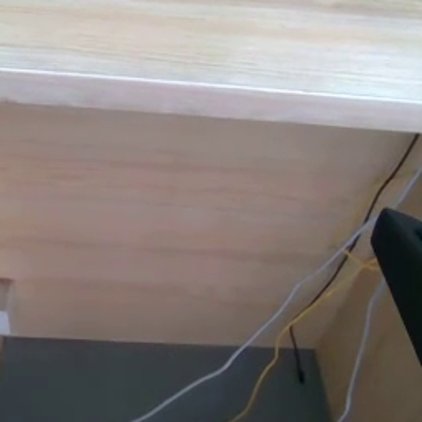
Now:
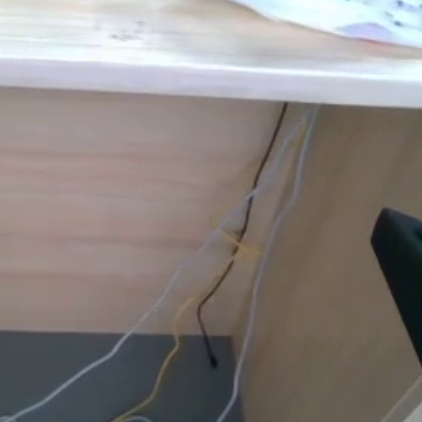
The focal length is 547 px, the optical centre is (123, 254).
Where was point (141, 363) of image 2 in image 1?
[230, 376]
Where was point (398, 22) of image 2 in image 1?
out of view
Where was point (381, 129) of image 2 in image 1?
out of view
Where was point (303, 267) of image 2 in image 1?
out of view
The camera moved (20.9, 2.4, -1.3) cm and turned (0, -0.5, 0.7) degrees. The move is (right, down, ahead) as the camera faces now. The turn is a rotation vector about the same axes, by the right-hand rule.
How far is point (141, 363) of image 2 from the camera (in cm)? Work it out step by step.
Same point in image 1: (230, 376)
Lens distortion: small
Without the rotation = (230, 376) rotated by (0, 0.5, -0.7) degrees = (236, 375)
Disparity in x = 236 - 141 = 95 px
Pixels from centre = 236 - 123 = 113 px
Depth = (focal length × move right - pixels from centre × move ahead) / disparity = (547 × 20.9 - 113 × (-1.3)) / 95 = (11432.3 - (-146.9)) / 95 = 11579.2 / 95 = 121.9 cm
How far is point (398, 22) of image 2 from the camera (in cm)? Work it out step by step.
Same point in image 1: out of view, so can't triangulate
Estimated depth ≈ 30.6 cm
